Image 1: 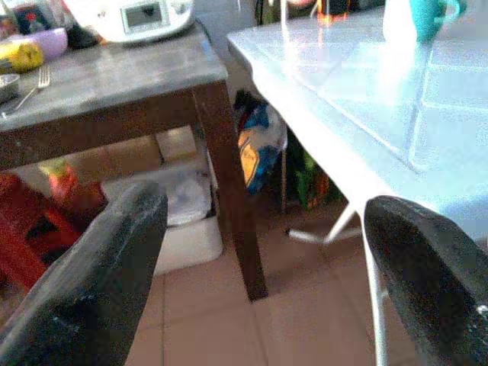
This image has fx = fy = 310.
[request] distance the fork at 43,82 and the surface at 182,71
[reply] 283 mm
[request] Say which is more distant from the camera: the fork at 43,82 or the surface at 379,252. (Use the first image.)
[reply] the fork at 43,82
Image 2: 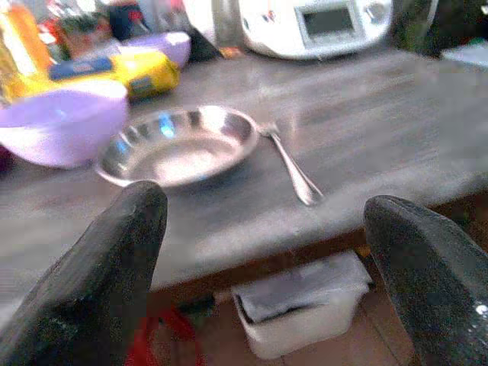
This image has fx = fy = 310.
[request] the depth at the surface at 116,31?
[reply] 639 mm
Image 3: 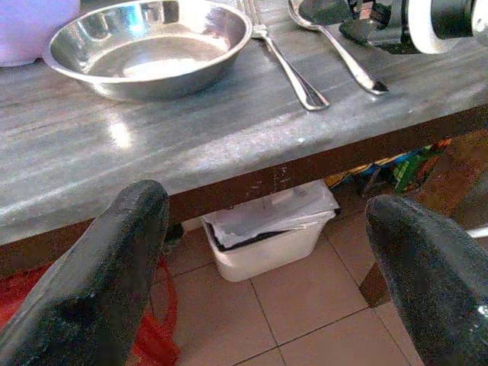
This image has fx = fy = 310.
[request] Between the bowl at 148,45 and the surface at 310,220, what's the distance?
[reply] 570 mm
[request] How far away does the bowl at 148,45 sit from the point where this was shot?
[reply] 271 mm
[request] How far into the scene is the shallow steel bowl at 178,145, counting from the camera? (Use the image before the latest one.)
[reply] 335 mm
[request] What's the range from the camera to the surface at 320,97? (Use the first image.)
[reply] 291 mm
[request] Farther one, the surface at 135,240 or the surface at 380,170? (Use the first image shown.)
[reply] the surface at 380,170
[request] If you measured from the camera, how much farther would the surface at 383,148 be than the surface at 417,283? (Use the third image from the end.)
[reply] 129 mm
